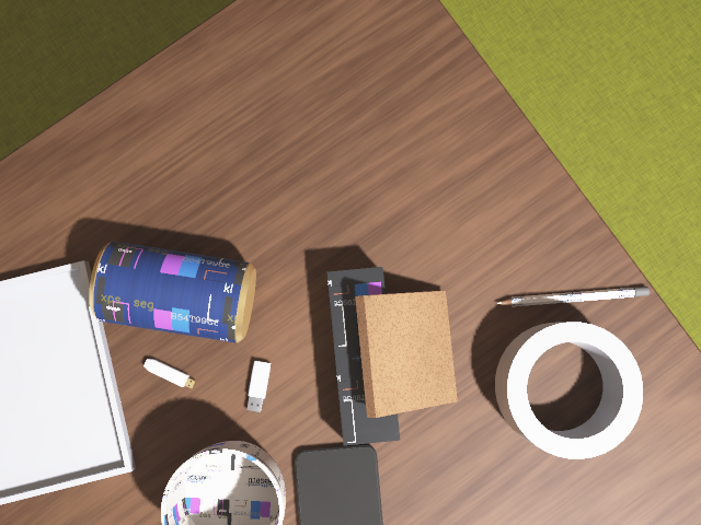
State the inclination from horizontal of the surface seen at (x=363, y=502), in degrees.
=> approximately 0 degrees
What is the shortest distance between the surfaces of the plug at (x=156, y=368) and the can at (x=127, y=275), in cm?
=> approximately 3.2 centimeters
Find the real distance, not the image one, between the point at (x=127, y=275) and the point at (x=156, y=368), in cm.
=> approximately 9.5 centimeters
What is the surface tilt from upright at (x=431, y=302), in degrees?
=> approximately 50 degrees
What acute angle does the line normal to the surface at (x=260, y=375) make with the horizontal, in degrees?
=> approximately 90 degrees
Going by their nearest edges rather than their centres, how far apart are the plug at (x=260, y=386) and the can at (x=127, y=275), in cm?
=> approximately 2.4 centimeters
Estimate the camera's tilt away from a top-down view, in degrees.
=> approximately 5 degrees
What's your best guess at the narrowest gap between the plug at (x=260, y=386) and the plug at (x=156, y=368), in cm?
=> approximately 4.5 centimeters
